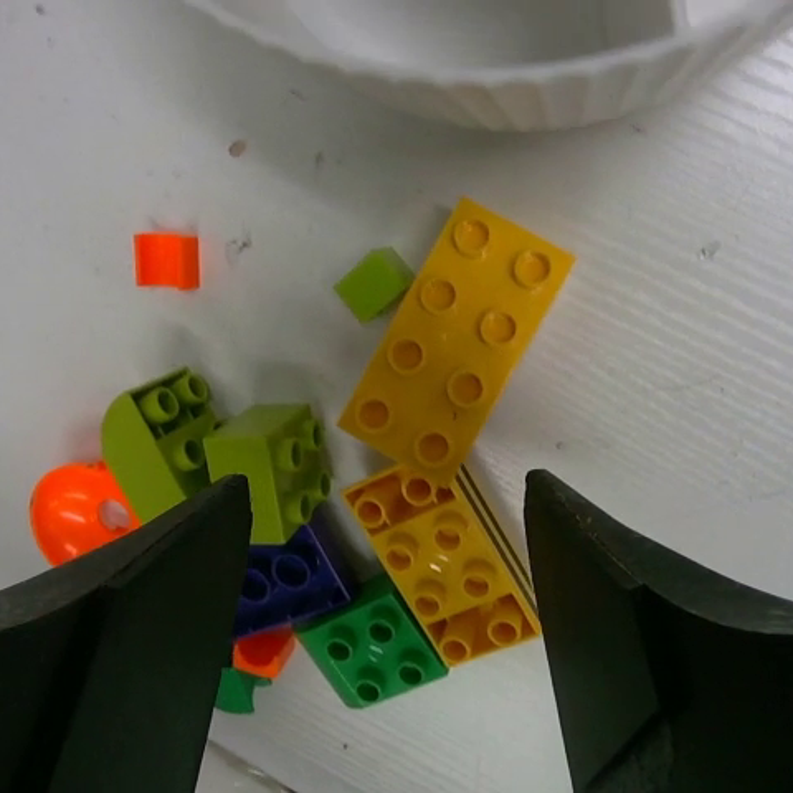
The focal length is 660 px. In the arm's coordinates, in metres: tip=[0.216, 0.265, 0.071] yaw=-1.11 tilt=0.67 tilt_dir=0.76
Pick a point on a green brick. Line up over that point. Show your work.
Green brick: pixel (370, 651)
Where the gripper would land: (398, 470)
Gap right in the picture ≈ -0.015 m
Gap up in the picture ≈ -0.066 m
Picture right, in the arm's axes = (cos(yaw), sin(yaw)) = (cos(-1.11), sin(-1.11)) = (0.445, -0.896)
Picture up, in the arm's axes = (-sin(yaw), cos(yaw)) = (0.896, 0.445)
Move = gap right × picture right + gap up × picture up = -0.015 × (0.445, -0.896) + (-0.066) × (0.896, 0.445) = (-0.066, -0.016) m
Target = tip + move = (0.216, 0.265) + (-0.066, -0.016) = (0.150, 0.249) m
Distance to move = √((-0.066)² + (-0.016)²) = 0.068 m
Already lined up (within 0.02 m)? 0.068 ≥ 0.02, so no
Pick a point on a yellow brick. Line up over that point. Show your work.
Yellow brick: pixel (489, 281)
Where the gripper would land: (398, 470)
Gap right in the picture ≈ 0.020 m
Gap up in the picture ≈ 0.044 m
Picture right, in the arm's axes = (cos(yaw), sin(yaw)) = (cos(-1.11), sin(-1.11)) = (0.445, -0.896)
Picture up, in the arm's axes = (-sin(yaw), cos(yaw)) = (0.896, 0.445)
Move = gap right × picture right + gap up × picture up = 0.020 × (0.445, -0.896) + 0.044 × (0.896, 0.445) = (0.048, 0.002) m
Target = tip + move = (0.216, 0.265) + (0.048, 0.002) = (0.264, 0.267) m
Distance to move = √(0.048² + 0.002²) = 0.048 m
Already lined up (within 0.02 m)? 0.048 ≥ 0.02, so no
